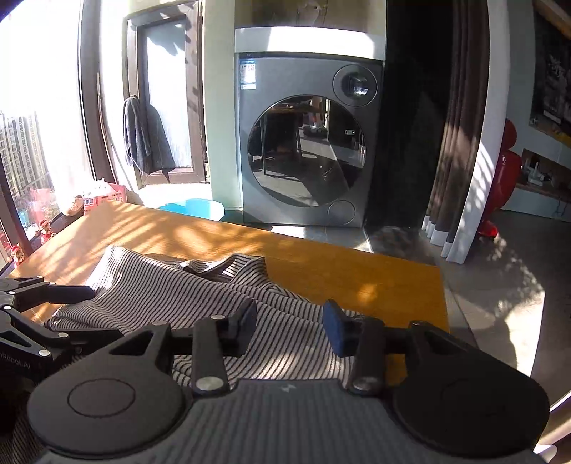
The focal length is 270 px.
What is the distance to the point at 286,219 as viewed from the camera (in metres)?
1.33

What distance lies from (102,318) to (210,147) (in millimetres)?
1140

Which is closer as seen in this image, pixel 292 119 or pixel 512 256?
pixel 292 119

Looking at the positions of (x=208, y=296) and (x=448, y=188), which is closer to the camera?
(x=208, y=296)

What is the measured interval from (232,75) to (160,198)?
758 millimetres

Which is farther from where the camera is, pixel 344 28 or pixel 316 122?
pixel 344 28

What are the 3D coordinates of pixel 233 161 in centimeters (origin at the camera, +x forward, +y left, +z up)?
(120.8, 26.3, 38.7)

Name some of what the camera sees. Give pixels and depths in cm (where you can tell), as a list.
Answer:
- grey front-loading washing machine (307, 143): 110.6 cm
- blue basin (193, 211)

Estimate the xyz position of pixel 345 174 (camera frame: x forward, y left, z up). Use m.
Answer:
(1.186, -0.263, 0.316)

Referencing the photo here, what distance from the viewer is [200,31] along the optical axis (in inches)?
34.58

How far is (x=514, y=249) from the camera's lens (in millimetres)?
1213

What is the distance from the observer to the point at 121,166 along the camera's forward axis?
1228mm

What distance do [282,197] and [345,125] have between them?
45.3cm

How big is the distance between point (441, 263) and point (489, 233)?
0.54 meters

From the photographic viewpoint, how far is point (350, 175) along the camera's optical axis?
1.19 meters

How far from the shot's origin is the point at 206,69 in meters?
0.97

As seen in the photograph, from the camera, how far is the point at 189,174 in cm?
128.7

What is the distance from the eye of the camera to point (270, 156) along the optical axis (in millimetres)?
1152
